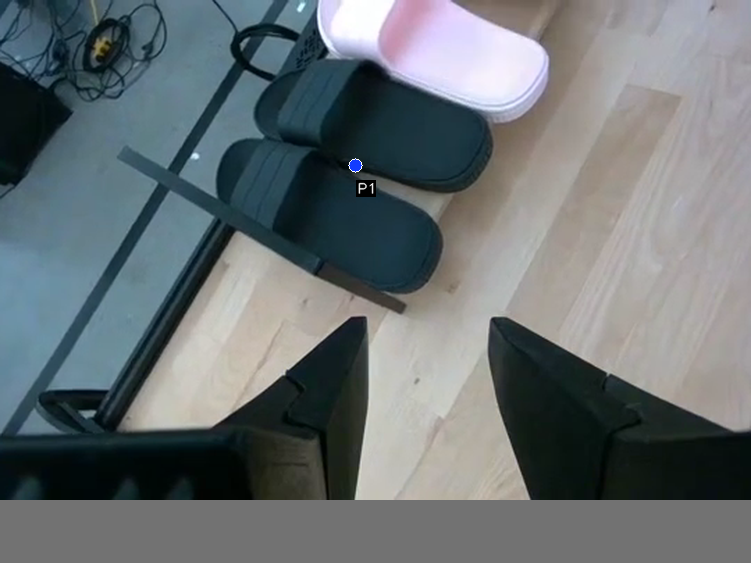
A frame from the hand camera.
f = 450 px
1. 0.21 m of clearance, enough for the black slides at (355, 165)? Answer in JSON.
{"estimate": true}
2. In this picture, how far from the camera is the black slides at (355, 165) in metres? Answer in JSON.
{"estimate_m": 0.404}
